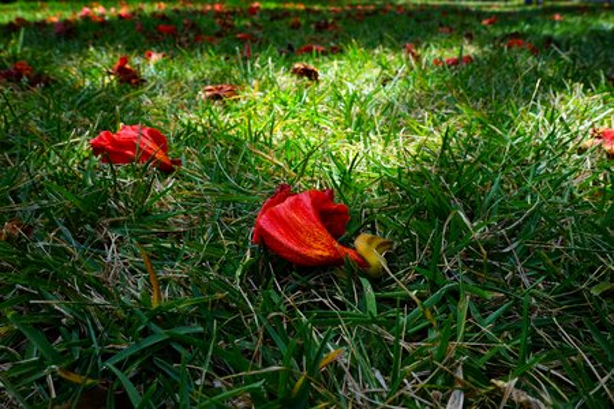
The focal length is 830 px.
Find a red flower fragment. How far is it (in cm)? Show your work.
Position in the image: (314, 231)
Edges: (259, 211), (381, 256)
Size in the image = √((381 − 259)² + (256 − 211)²) = 130 px
Real size ≈ 8.6 cm
Depth = focal length × real size / size in the image = 830 × 8.6 / 130 = 54.9 cm
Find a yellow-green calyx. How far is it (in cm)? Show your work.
Position in the image: (373, 252)
Edges: (366, 233), (378, 276)
Size in the image = √((378 − 366)² + (276 − 233)²) = 45 px
Real size ≈ 3.0 cm
Depth = focal length × real size / size in the image = 830 × 3.0 / 45 = 55.3 cm
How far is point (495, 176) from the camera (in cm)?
66.4
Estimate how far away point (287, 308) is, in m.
0.550
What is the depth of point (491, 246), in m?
0.606
